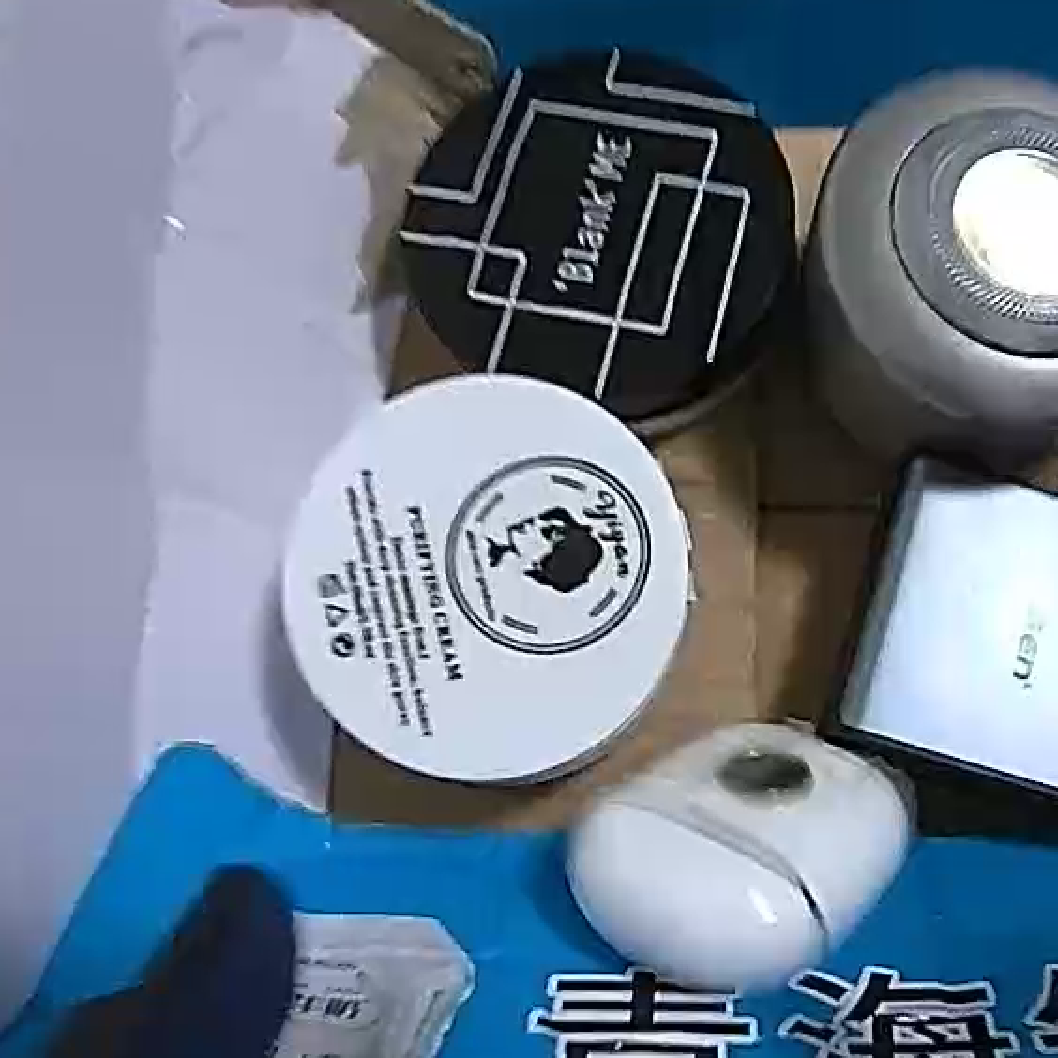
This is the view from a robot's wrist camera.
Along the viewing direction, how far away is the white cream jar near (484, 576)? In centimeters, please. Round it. 18cm
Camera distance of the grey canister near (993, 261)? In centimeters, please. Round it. 18cm
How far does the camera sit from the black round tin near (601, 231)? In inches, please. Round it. 8in
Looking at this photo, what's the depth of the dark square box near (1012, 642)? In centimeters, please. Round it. 19cm
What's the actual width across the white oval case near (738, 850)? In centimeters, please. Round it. 5cm
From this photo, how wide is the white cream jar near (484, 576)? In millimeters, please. 65mm
